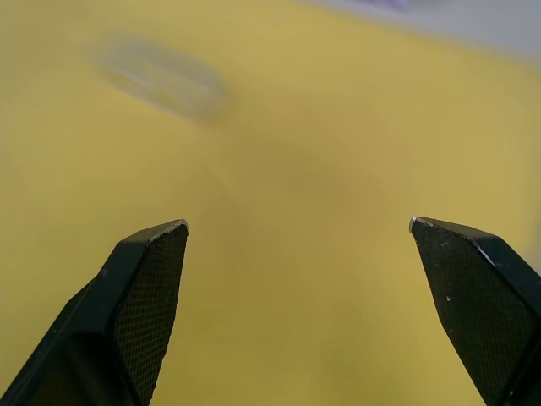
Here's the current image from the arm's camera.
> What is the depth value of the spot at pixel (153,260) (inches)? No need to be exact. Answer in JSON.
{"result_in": 3}
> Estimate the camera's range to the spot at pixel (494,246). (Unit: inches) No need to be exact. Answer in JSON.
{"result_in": 3}
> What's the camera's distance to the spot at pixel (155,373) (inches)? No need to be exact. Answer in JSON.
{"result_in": 3}
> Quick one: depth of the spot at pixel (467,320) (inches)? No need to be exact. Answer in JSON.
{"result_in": 3}
